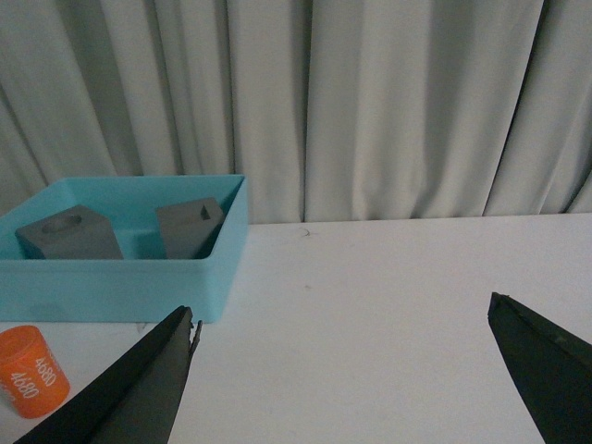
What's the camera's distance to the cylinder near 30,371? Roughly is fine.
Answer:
About 33 centimeters
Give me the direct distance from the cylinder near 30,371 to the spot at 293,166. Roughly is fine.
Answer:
About 43 centimeters
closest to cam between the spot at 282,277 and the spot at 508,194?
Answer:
The spot at 282,277
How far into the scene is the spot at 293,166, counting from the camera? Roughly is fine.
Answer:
About 61 centimeters
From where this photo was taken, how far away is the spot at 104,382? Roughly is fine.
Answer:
About 7 centimeters
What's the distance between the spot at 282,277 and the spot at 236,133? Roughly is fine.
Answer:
About 23 centimeters
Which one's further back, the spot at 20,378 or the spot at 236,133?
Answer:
The spot at 236,133
